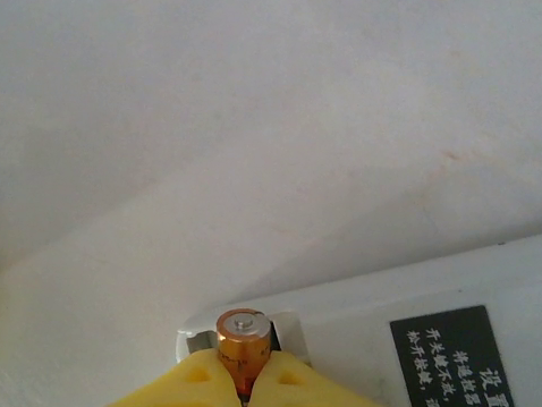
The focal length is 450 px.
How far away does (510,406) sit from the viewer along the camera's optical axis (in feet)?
0.262

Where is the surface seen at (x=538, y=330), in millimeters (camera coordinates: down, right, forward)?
(22, 46, 79)

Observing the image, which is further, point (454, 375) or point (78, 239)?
point (78, 239)

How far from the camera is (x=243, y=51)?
111 mm

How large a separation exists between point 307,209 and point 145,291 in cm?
4.8

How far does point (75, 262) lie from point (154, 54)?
0.061 meters

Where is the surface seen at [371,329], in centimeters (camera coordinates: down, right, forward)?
(2.4, 1.9, 8.6)

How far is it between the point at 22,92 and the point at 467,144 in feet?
0.393

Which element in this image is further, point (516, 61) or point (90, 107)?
point (90, 107)

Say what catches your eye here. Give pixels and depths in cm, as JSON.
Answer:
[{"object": "battery", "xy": [244, 342], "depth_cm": 8.0}, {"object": "dark label", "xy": [462, 391], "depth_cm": 8.2}]

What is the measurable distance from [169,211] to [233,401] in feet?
0.190

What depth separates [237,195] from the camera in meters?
0.111

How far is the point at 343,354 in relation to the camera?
0.287ft

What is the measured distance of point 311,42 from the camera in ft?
0.353

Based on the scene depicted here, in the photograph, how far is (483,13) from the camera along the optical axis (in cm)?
10.0

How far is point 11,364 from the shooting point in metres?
0.126

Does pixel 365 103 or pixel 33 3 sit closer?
pixel 365 103

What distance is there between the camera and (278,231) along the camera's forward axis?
0.109 meters
